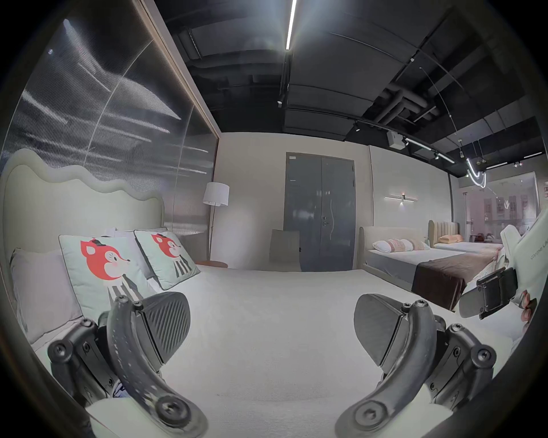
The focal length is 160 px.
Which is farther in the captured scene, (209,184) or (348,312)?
(209,184)

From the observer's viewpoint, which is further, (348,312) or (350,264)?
(350,264)

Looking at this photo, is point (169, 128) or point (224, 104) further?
point (224, 104)

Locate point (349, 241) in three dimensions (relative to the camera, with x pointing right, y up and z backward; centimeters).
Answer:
(149.8, -44.9, -300.6)

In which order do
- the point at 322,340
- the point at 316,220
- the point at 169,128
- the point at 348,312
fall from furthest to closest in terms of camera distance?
the point at 316,220 → the point at 169,128 → the point at 348,312 → the point at 322,340

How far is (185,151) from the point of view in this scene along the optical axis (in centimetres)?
182.5

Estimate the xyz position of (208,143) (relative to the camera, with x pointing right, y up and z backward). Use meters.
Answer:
(-1.180, 1.336, -2.547)

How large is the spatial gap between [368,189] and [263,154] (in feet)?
7.540

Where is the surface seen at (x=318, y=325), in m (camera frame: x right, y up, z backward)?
(0.177, -0.431, -0.550)

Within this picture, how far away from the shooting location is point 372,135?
10.286 feet

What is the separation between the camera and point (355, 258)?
299.7 centimetres

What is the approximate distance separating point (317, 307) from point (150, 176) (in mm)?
1679

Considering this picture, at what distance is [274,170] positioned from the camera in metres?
2.988

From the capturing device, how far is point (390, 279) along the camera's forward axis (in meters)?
1.888

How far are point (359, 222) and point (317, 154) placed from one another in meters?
1.628

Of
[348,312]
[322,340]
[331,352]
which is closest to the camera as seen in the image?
[331,352]

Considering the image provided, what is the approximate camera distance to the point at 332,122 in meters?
2.520

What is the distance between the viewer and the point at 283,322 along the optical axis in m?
0.581

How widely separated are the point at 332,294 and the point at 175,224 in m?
1.822

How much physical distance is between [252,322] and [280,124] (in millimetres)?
3442

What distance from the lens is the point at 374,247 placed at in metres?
2.675

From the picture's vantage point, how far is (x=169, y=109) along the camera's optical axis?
1.277 m

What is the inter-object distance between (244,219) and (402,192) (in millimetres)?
3665
